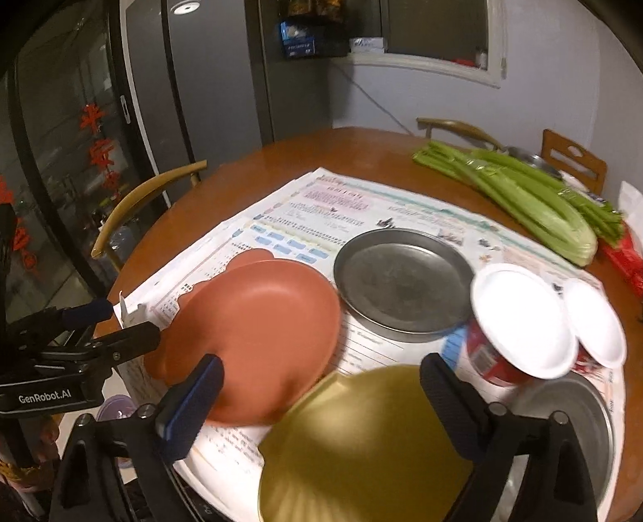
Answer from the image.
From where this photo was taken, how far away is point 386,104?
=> 118 cm
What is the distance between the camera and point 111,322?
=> 22 cm
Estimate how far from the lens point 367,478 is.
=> 11 cm
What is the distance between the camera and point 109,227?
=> 50 cm
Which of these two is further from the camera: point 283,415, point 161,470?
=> point 283,415
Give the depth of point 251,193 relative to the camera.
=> 40 cm
